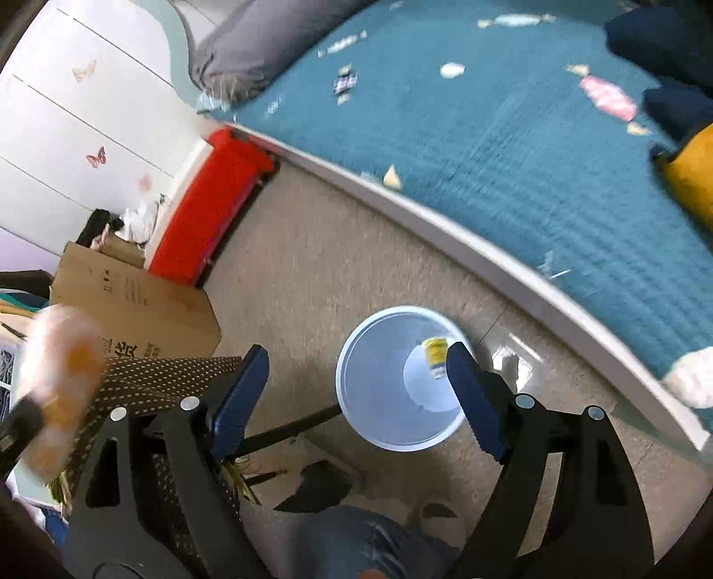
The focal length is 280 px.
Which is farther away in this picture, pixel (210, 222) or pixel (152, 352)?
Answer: Pixel (210, 222).
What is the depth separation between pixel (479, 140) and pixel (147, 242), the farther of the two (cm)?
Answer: Approximately 81.6 centimeters.
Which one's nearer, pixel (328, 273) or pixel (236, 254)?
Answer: Pixel (328, 273).
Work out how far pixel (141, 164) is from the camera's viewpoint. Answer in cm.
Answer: Approximately 102.8 centimeters.
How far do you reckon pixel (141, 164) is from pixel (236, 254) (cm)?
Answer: Approximately 77.1 centimeters.
